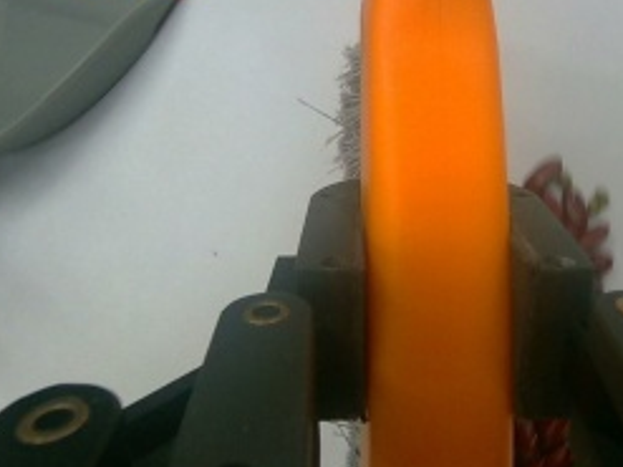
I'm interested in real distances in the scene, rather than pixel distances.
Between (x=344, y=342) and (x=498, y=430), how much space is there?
25 mm

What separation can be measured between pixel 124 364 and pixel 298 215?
97 mm

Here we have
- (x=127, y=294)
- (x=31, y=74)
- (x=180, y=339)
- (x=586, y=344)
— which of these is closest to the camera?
(x=586, y=344)

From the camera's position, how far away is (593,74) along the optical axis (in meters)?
0.188

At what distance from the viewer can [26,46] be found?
1.123 ft

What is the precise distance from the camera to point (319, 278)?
2.98 inches

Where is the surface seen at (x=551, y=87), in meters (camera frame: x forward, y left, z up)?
(0.194, -0.089, 0.054)

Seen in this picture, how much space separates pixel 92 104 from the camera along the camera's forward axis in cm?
30.2

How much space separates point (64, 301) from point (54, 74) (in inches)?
5.24

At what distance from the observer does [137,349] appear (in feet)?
0.791

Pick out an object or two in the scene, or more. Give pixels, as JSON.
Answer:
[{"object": "brush", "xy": [435, 243]}]

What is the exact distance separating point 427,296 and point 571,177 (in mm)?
131

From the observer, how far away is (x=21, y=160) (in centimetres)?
31.6

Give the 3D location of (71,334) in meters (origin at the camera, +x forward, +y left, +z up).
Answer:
(0.260, 0.106, -0.045)

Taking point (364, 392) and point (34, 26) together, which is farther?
point (34, 26)

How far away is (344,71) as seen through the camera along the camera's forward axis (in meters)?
0.238

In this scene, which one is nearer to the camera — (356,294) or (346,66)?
(356,294)

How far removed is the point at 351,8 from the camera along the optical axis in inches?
9.74
